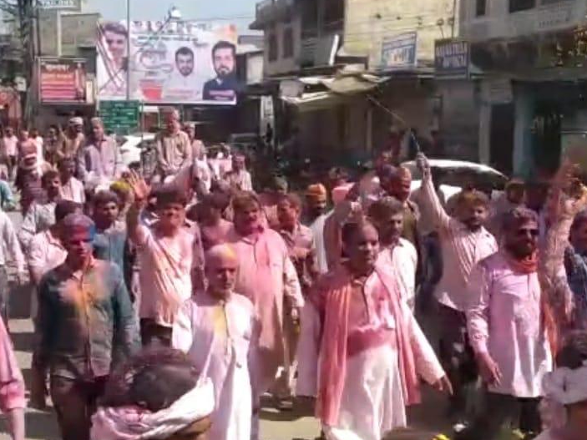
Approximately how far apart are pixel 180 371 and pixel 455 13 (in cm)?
2298

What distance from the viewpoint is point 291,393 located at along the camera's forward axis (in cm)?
645

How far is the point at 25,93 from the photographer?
37592 mm

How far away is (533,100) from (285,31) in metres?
16.8

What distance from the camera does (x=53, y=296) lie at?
4.32m

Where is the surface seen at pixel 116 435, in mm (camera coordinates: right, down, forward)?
(-419, 510, 2365)

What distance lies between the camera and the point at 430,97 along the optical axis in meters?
22.5

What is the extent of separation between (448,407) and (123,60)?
90.2 feet

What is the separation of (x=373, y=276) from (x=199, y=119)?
34649mm

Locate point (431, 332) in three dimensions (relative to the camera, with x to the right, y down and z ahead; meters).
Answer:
(0.99, 0.81, 7.27)

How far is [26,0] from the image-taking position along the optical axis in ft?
106

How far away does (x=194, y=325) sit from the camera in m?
4.19

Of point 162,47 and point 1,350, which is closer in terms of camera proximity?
point 1,350

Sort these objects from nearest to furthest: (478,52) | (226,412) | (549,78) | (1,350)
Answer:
(1,350), (226,412), (549,78), (478,52)

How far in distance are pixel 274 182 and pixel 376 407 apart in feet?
11.1

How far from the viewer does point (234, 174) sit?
461 inches

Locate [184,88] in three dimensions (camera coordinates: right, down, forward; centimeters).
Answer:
(-375, -456, 3454)

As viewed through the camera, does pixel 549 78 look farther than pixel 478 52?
No

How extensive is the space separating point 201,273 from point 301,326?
56 centimetres

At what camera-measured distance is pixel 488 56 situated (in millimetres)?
21637

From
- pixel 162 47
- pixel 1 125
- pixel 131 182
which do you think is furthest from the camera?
pixel 162 47

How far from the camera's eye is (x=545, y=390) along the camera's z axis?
2668mm

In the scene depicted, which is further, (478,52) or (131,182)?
(478,52)
